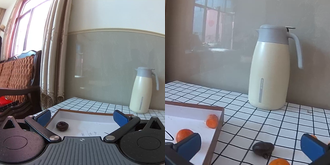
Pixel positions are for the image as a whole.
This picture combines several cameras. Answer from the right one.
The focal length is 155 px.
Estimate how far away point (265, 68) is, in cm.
46.1
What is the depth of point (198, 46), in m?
0.67
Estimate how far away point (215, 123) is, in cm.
37.0
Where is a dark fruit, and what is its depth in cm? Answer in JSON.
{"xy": [262, 149], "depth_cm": 28.5}
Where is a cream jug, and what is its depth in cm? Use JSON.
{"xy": [271, 69], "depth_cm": 45.7}
